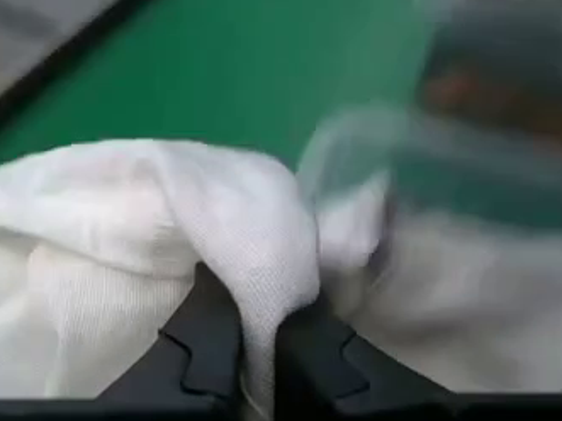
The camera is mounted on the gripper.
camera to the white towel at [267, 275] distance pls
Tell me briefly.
The white towel at [267, 275] appears at a camera distance of 89 mm.
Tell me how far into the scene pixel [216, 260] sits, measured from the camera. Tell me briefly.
The estimated depth of pixel [216, 260] from the camera is 94 mm.
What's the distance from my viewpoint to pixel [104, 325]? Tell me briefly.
The camera sees pixel [104, 325] at a depth of 112 mm.
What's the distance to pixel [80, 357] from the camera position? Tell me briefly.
In camera coordinates, pixel [80, 357] has a depth of 111 mm.
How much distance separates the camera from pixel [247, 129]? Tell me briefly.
From where the picture was taken, pixel [247, 129] is about 470 mm away.
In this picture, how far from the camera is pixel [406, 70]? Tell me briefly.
The estimated depth of pixel [406, 70] from the camera is 537 mm.
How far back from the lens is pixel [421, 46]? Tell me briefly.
In this image, the depth of pixel [421, 46] is roughly 561 mm.
